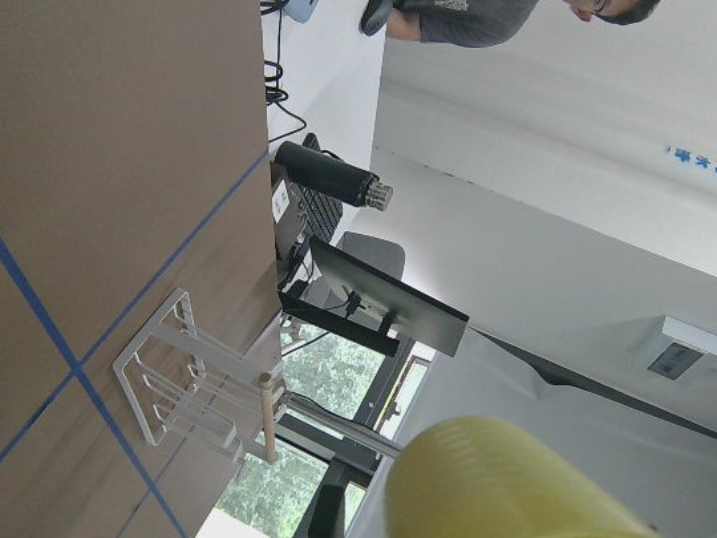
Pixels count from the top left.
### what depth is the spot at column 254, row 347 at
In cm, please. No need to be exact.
115 cm.

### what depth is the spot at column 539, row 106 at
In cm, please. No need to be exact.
252 cm.

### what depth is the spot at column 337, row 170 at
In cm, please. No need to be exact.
114 cm.

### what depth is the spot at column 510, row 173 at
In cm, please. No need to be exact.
247 cm.

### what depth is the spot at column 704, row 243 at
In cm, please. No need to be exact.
232 cm.

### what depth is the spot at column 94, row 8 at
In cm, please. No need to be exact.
48 cm.

